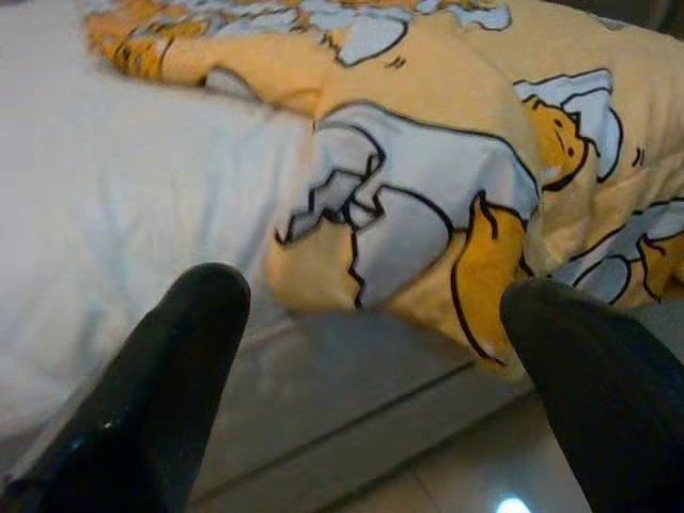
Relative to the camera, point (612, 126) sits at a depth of 49.9 centimetres.
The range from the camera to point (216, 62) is 52.4 centimetres.
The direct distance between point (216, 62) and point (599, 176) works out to 47.0 centimetres.
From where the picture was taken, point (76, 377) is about 31.8 centimetres away.
